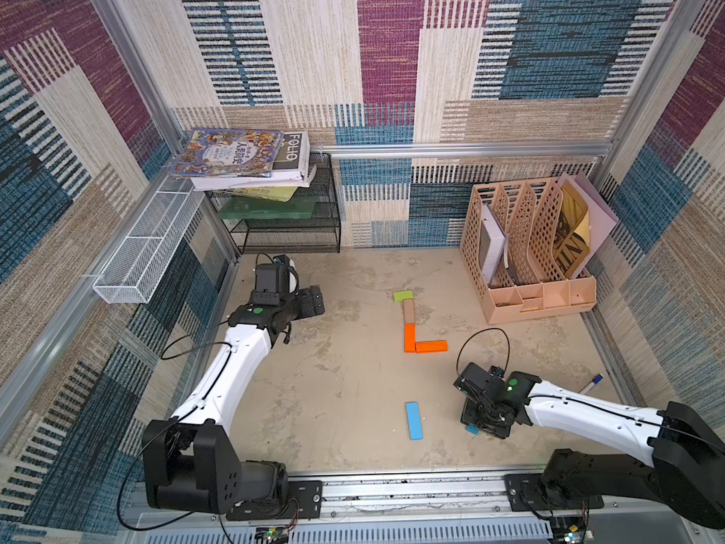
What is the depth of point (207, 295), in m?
1.10
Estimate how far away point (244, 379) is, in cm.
51.1
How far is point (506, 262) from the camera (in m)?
0.97
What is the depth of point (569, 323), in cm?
103.0
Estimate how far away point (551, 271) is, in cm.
109.1
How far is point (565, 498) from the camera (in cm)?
65.8
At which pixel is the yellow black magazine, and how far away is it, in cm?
(572, 242), 99.6 cm
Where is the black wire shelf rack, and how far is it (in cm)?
(253, 236), 121.0 cm
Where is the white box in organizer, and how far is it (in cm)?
(491, 238), 95.9 cm
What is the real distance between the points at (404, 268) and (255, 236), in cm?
53.6
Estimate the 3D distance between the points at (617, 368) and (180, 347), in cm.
123.7
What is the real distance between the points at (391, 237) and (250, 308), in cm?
71.9
